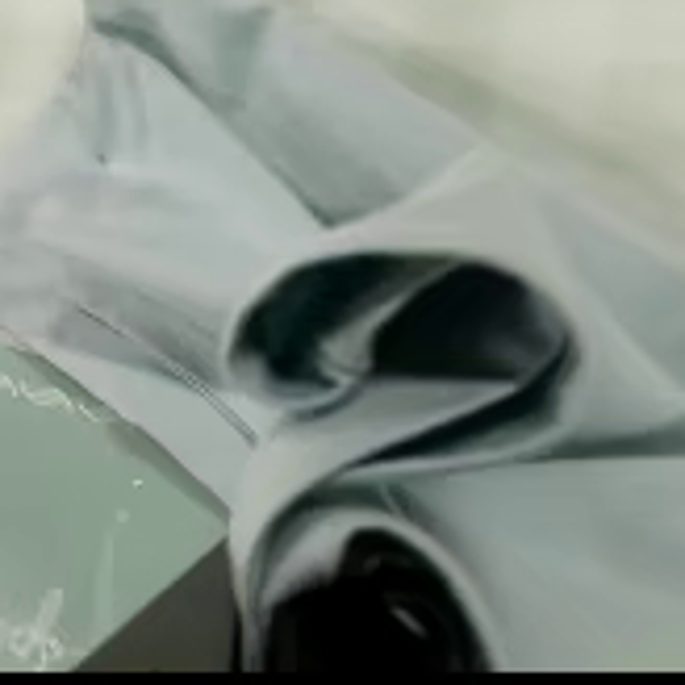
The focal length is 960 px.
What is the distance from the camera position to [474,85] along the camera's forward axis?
1.213 ft

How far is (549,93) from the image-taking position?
1.189ft

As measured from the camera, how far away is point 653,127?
0.349 metres

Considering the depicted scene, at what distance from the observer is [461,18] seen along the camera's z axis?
37.3 centimetres

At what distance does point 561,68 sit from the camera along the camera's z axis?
36.1cm

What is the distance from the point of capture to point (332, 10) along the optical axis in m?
0.385

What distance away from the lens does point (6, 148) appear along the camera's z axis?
42.9cm

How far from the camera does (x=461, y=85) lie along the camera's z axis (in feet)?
1.217

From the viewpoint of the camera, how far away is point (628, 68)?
13.86 inches
